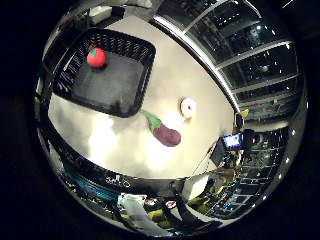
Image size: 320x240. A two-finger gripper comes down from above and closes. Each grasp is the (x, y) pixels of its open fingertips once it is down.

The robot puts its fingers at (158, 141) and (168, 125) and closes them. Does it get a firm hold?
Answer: Yes

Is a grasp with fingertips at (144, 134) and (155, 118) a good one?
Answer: No

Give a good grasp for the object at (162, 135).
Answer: [[158, 142], [168, 126]]

